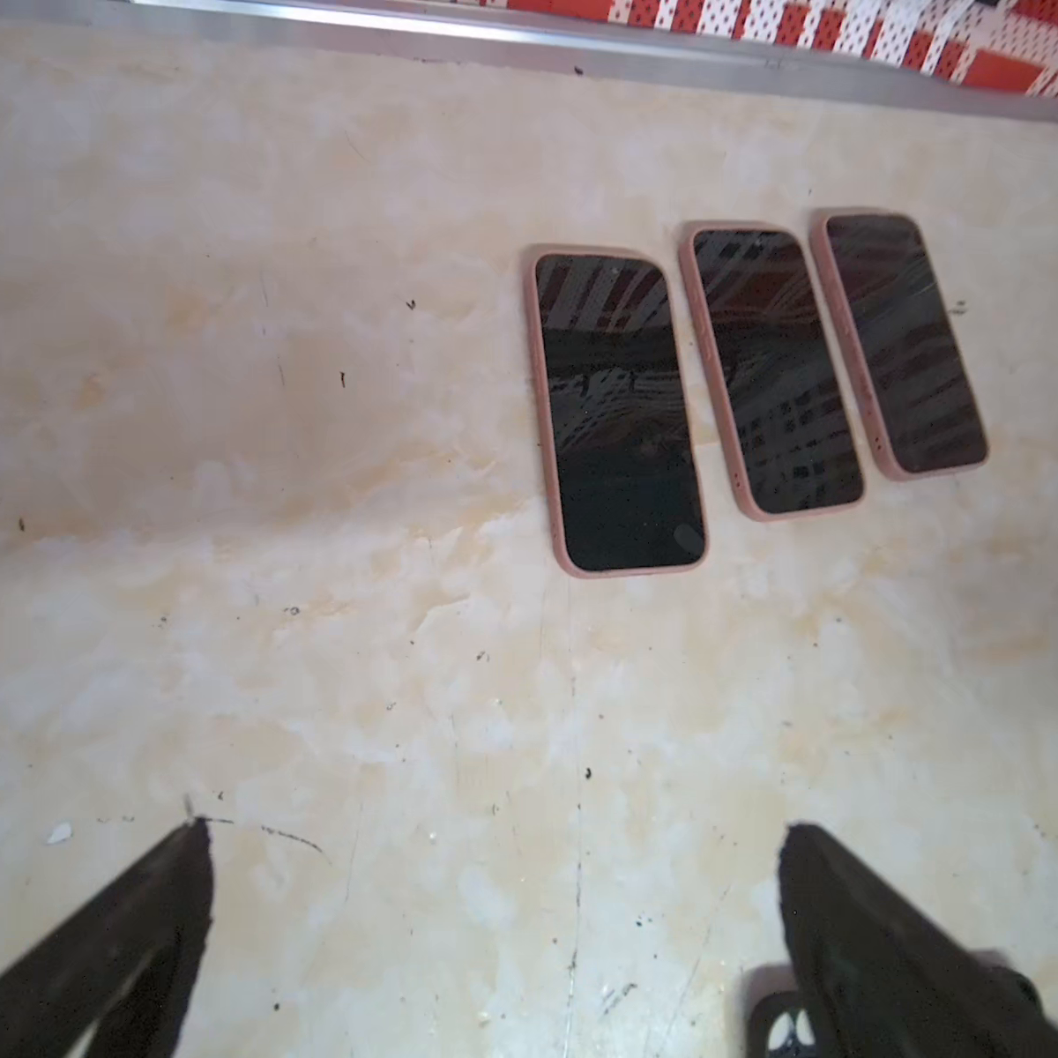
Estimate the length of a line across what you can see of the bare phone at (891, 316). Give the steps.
Real size: about 15.0 cm
Edge pixels: (860, 210), (937, 473)
Apparent size = sqrt((937 - 860)^2 + (473 - 210)^2) = 274 px
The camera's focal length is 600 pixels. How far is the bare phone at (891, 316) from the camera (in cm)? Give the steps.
Depth = focal length * real size / apparent size = 600 * 15.0 / 274 = 32.8 cm
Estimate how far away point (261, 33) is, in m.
0.289
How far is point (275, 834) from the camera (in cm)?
21.7
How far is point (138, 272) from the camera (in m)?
0.248
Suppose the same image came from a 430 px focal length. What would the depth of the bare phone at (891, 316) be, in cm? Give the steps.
Depth = focal length * real size / apparent size = 430 * 15.0 / 274 = 23.5 cm
